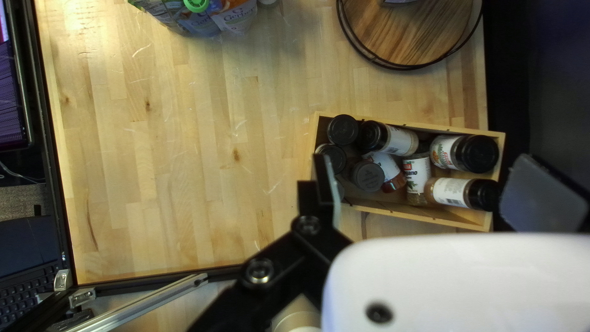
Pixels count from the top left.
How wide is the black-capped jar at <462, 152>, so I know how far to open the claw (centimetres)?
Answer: Approx. 5.2 cm.
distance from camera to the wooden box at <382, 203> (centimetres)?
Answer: Approx. 55.5 cm.
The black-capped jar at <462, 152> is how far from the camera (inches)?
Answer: Approx. 17.9 in.
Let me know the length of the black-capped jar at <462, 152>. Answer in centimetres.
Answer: Approx. 10.0 cm.
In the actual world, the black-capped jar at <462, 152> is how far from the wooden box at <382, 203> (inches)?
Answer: Approx. 6.1 in.
